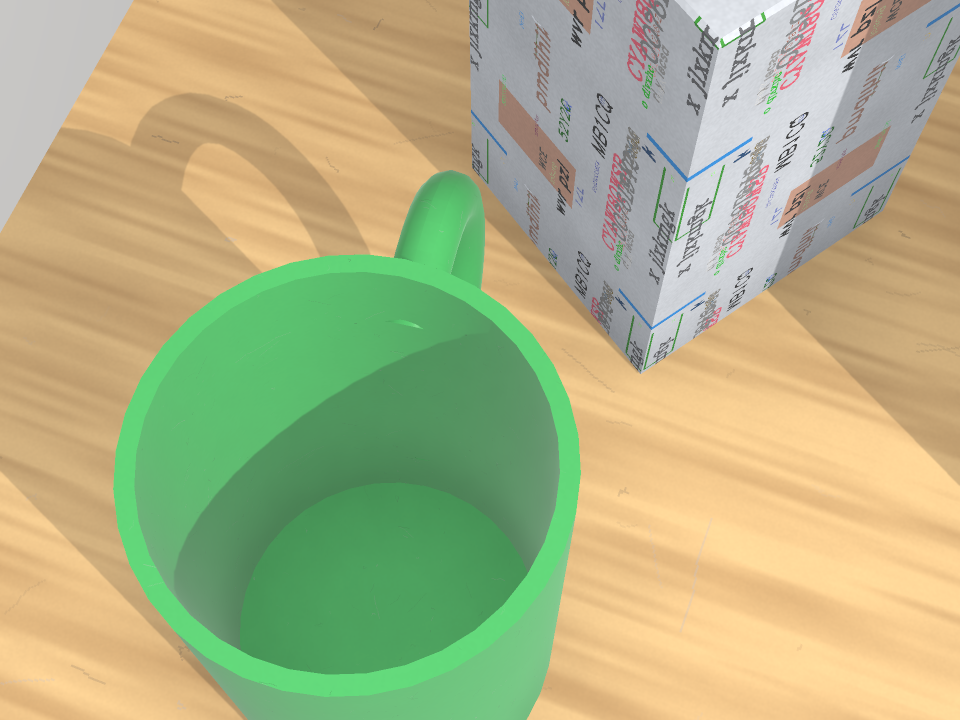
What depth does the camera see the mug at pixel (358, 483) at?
~31.8 centimeters
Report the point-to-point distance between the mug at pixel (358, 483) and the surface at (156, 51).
~12.5 centimeters
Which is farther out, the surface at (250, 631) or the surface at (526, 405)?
the surface at (250, 631)
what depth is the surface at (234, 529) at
~28.7 centimeters
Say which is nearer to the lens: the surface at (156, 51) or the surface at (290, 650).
the surface at (290, 650)
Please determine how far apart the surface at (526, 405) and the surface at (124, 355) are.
~13.2 centimeters
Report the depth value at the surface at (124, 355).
~33.6 centimeters
